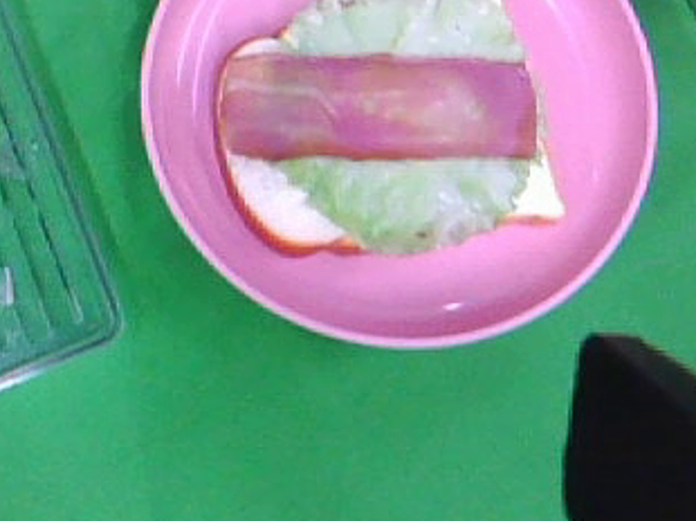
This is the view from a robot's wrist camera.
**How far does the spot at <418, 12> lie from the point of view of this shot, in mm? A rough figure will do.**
460

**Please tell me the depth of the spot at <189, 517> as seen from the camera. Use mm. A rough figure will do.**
455

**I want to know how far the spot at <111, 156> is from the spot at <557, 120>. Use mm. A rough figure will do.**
192

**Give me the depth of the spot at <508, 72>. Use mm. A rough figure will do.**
461

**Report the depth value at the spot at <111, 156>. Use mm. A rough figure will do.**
463

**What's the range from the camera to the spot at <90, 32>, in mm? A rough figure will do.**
467

